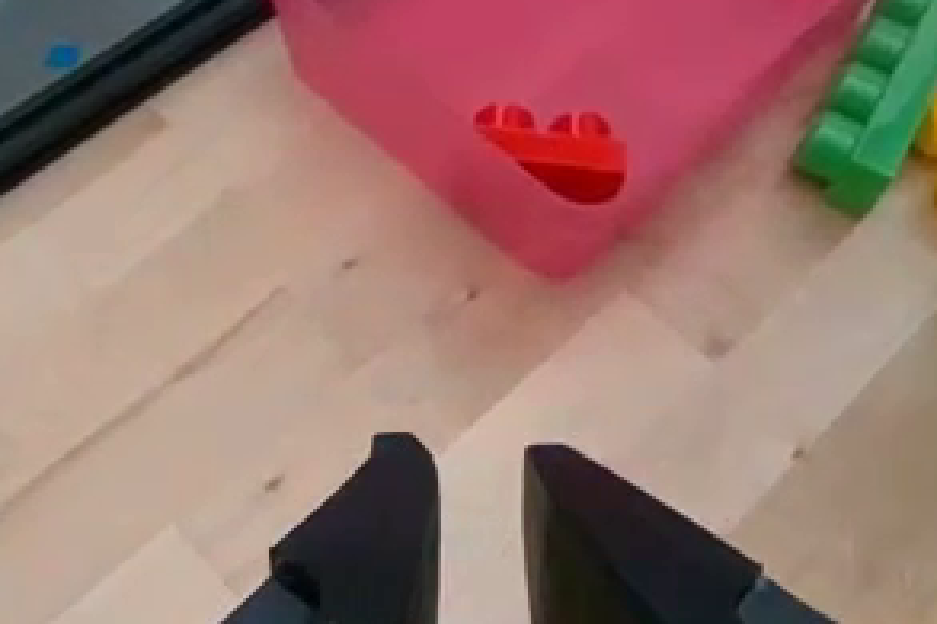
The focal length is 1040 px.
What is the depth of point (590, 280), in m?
0.421
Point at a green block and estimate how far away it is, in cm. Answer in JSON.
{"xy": [887, 88], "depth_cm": 43.3}
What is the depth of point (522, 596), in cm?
36.2
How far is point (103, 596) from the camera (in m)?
0.361
